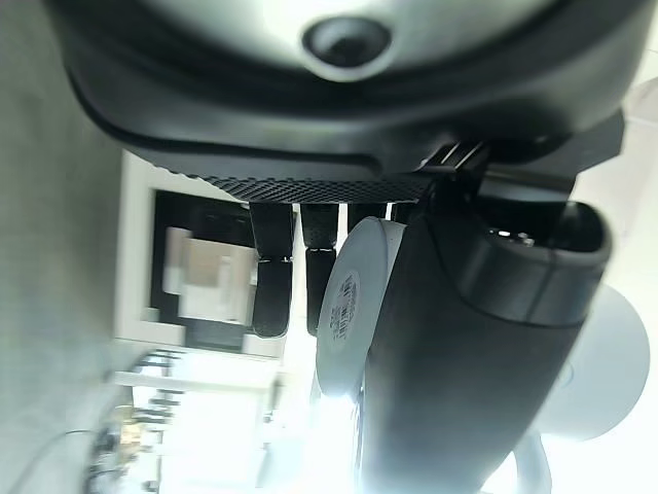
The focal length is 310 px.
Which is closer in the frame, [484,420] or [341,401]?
[484,420]

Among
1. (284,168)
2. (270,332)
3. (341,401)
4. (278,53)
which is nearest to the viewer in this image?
(278,53)

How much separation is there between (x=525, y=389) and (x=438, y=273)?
0.032 metres

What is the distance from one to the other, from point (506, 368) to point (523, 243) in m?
0.026

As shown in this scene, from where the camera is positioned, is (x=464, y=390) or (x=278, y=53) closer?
(x=278, y=53)

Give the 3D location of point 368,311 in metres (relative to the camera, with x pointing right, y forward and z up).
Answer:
(0.007, 0.093, -0.016)

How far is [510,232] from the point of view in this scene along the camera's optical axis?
60 mm

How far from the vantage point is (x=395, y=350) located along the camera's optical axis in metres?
0.070

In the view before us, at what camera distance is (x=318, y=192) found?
110mm

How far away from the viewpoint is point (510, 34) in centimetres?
4.1

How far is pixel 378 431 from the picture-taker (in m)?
0.076

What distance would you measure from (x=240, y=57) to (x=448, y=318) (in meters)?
0.056

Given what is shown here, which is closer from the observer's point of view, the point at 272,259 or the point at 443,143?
the point at 443,143

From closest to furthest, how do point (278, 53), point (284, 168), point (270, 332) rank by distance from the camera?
point (278, 53) → point (284, 168) → point (270, 332)

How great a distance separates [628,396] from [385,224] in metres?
0.098

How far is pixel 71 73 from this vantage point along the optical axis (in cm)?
4.8

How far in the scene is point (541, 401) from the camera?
68 millimetres

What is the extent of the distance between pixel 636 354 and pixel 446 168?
0.098 meters

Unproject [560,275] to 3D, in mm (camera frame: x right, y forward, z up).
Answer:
(37, 54, -3)

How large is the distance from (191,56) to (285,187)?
58mm

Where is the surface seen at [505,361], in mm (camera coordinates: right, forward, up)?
(32, 63, -21)

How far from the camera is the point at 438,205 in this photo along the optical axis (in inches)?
2.42

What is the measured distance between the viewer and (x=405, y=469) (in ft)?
0.247
